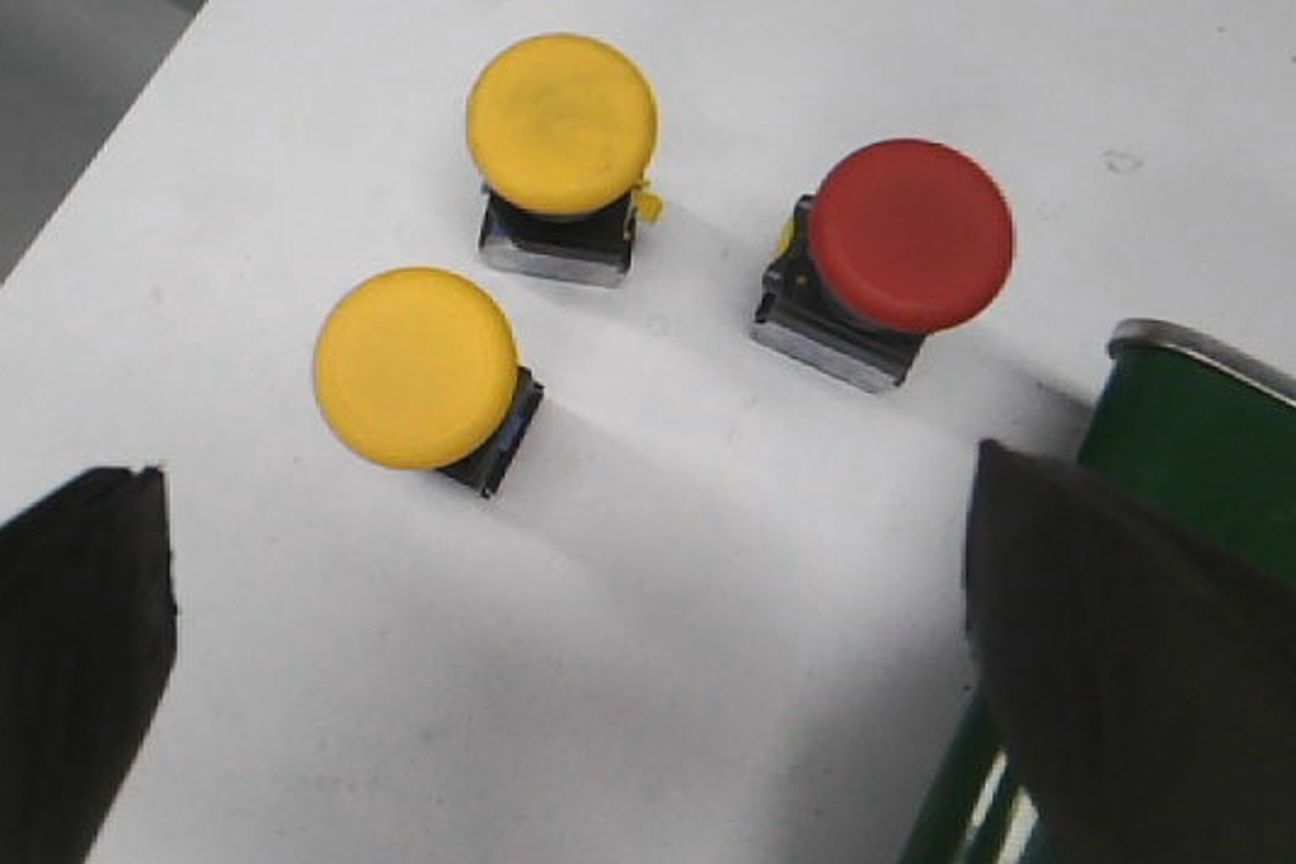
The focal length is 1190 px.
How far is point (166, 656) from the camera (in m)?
0.106
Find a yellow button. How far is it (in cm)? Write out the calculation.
Location: (561, 110)
Edge pixels: (469, 124), (656, 124)
Size in pixels = 656 - 469 = 187 px
Real size ≈ 3.7 cm
Depth = focal length * real size / size in pixels = 1190 * 3.7 / 187 = 23.5 cm
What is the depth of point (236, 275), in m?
0.301
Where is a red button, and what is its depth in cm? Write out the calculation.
Location: (908, 219)
Edge pixels: (840, 163), (985, 307)
Size in pixels = sqrt((985 - 840)^2 + (307 - 163)^2) = 204 px
Real size ≈ 3.8 cm
Depth = focal length * real size / size in pixels = 1190 * 3.8 / 204 = 22.2 cm
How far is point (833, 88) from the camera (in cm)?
31.3
